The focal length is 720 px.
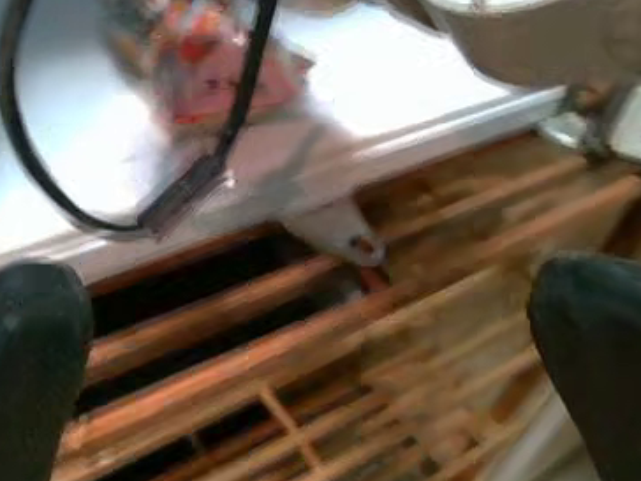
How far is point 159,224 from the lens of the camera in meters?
0.278

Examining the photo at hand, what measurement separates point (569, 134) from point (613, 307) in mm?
367

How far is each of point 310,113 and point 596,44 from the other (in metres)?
0.180

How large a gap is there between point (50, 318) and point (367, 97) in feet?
0.941

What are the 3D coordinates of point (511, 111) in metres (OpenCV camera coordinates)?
(0.104, -0.071, 0.400)

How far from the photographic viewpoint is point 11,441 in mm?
72

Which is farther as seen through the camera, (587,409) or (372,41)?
(372,41)

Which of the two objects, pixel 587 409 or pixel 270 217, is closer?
pixel 587 409

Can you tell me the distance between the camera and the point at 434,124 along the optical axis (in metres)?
0.369

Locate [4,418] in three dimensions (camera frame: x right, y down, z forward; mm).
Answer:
(-32, 18, 70)

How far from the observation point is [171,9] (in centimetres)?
30.1

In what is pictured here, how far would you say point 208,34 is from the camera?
297 millimetres

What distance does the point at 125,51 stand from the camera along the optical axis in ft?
1.038

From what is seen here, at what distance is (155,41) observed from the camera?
0.983 feet

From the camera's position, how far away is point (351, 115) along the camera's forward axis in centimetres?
34.6

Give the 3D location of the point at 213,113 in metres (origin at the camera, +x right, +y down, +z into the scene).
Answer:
(-0.047, -0.055, 0.308)

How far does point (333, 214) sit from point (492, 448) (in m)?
0.568

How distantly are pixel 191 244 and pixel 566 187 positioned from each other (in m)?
0.246

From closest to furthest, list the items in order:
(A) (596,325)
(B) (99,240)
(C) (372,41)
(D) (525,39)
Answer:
1. (A) (596,325)
2. (D) (525,39)
3. (B) (99,240)
4. (C) (372,41)

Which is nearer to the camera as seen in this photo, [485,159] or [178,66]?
[178,66]

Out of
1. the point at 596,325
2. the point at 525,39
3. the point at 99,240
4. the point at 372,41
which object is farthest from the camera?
the point at 372,41

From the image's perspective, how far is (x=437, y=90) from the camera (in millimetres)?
377

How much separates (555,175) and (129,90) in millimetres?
246
